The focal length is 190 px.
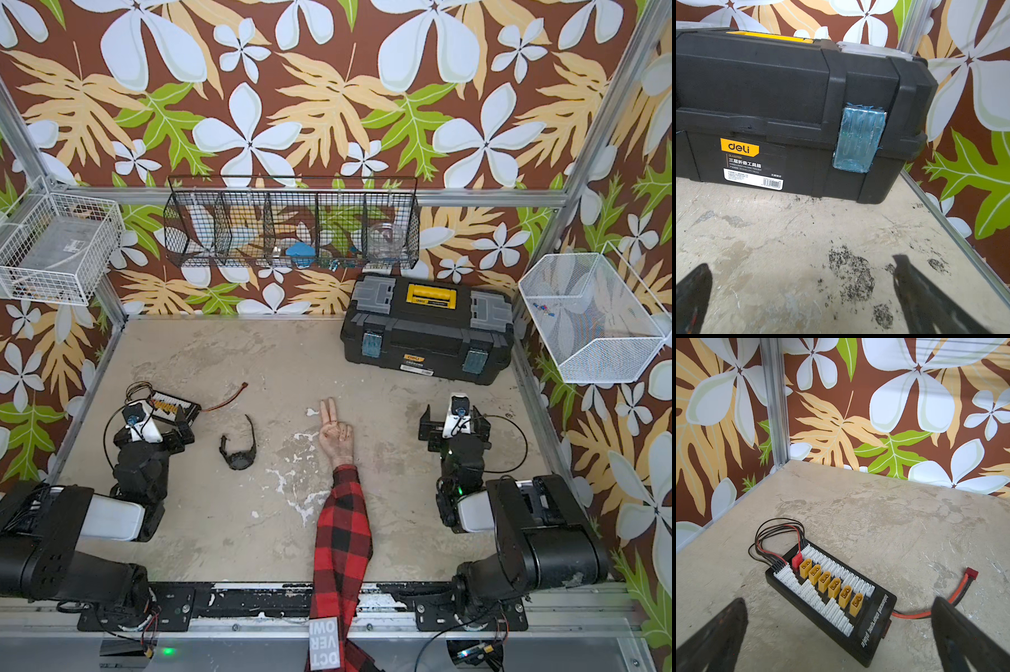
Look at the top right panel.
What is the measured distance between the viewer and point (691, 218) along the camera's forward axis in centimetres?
20.4

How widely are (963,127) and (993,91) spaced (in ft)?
0.200

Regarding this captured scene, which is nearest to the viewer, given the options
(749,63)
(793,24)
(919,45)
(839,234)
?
(749,63)

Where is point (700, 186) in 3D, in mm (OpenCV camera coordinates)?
(-215, 28, 245)

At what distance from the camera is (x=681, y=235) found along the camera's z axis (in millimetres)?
186

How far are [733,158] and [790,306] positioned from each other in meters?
0.175

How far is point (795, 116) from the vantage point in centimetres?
20.7

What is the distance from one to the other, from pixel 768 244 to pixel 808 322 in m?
0.084

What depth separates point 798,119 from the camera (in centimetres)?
20.9

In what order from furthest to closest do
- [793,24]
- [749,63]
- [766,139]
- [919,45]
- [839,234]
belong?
1. [919,45]
2. [793,24]
3. [839,234]
4. [766,139]
5. [749,63]

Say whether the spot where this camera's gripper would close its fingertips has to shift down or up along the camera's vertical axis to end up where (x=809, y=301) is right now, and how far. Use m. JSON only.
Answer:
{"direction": "down", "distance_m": 0.072}

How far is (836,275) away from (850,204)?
10.7 centimetres

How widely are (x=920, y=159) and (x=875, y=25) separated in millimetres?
294

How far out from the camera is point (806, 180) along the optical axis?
0.863 ft

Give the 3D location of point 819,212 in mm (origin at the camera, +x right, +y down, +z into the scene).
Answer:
(-35, 61, 269)

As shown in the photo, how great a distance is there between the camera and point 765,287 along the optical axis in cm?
17.6

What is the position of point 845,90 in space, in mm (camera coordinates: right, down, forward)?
(1, -74, 200)

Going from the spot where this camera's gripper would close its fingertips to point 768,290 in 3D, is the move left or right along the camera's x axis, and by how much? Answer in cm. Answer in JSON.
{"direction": "left", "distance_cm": 5.4}

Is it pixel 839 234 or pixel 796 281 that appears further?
pixel 839 234

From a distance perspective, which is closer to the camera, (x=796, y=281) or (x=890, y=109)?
(x=796, y=281)

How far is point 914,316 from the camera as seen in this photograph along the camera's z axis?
0.091 m

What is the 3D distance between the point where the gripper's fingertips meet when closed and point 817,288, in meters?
0.119

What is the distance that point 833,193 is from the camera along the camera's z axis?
0.286 metres

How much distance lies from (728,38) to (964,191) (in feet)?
1.344

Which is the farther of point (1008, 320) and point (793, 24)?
point (793, 24)

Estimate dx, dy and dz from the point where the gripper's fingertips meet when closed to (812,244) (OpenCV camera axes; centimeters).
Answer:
(-1.8, 3.8, 13.4)

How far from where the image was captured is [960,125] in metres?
0.376
